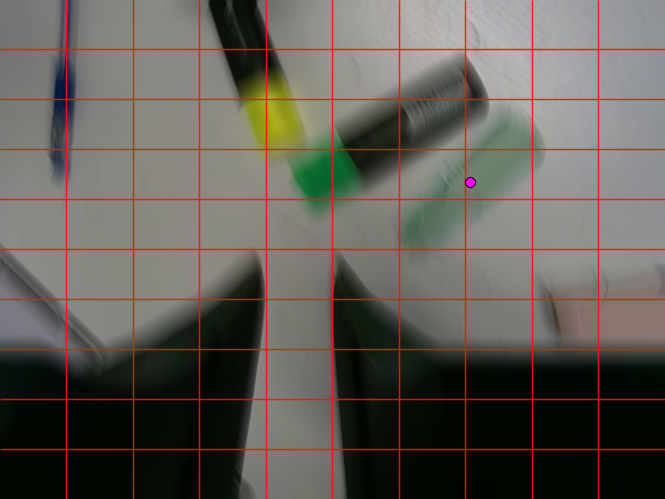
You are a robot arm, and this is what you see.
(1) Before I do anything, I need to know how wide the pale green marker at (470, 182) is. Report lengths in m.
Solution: roughly 0.025 m
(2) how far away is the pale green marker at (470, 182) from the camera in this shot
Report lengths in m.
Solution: roughly 0.227 m
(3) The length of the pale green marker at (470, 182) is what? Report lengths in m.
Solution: roughly 0.086 m
